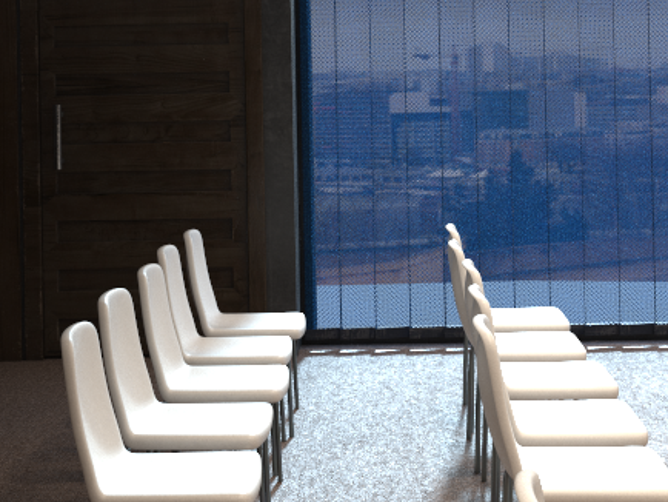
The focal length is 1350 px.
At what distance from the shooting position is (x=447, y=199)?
26.2ft

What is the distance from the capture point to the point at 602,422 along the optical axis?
14.9ft

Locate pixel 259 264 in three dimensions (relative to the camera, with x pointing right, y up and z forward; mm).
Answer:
(-427, -66, 7843)

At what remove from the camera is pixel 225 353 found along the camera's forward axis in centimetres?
580

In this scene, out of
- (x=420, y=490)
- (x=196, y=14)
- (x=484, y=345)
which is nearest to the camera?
(x=484, y=345)

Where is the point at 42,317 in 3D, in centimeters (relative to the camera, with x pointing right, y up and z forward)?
(-168, -37, 795)

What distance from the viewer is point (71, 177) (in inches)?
310

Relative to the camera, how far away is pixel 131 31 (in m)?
7.75

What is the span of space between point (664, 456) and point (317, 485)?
146cm

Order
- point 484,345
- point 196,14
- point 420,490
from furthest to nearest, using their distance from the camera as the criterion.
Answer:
point 196,14 → point 420,490 → point 484,345

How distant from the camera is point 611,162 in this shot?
793 cm

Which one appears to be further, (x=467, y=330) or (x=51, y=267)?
(x=51, y=267)

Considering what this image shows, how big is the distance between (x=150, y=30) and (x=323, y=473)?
318 centimetres

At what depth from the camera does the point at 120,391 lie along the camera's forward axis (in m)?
4.61

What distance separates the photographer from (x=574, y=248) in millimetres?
8008

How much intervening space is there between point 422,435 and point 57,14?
3.33 meters

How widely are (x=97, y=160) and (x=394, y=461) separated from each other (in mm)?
2949

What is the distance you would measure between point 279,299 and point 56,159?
1511 millimetres

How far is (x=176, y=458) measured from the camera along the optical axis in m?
4.20

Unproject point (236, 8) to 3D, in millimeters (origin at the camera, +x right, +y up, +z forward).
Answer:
(-565, 1395, 7686)

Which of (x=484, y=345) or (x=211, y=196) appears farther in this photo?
(x=211, y=196)

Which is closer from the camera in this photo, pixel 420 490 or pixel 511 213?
pixel 420 490

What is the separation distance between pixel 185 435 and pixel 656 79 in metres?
4.43
